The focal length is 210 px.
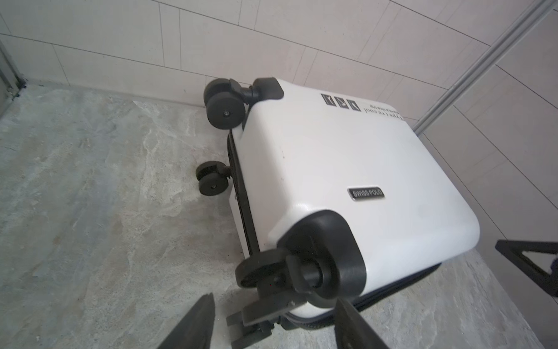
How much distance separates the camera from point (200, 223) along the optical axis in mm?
384

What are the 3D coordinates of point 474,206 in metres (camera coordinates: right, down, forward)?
(0.646, 0.099, 0.707)

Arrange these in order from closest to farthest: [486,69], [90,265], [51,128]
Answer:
[90,265]
[51,128]
[486,69]

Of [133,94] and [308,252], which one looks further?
[133,94]

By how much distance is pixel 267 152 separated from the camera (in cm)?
24.5

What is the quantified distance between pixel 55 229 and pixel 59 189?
0.232 ft

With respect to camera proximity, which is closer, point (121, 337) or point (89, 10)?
point (121, 337)

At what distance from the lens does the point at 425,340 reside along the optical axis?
39.4 cm

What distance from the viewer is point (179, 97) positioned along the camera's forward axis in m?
0.579

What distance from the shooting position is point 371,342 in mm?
63

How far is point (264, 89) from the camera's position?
0.301 meters

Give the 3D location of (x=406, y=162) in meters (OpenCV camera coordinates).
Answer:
(0.195, -0.016, 0.329)

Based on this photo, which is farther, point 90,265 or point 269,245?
point 90,265

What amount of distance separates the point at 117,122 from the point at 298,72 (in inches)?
18.26

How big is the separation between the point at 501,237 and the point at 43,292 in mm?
1050

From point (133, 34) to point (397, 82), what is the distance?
0.746m

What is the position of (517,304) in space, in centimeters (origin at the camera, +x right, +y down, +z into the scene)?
(67.3, 34.0, 59.3)

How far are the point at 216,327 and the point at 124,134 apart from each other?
0.403 m

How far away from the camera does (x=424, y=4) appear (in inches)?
21.75

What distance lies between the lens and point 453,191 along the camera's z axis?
343 millimetres

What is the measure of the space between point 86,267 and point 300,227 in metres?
0.321

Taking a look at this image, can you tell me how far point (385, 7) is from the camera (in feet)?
1.754

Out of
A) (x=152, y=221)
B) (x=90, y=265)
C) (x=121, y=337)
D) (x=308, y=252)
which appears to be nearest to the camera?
(x=308, y=252)
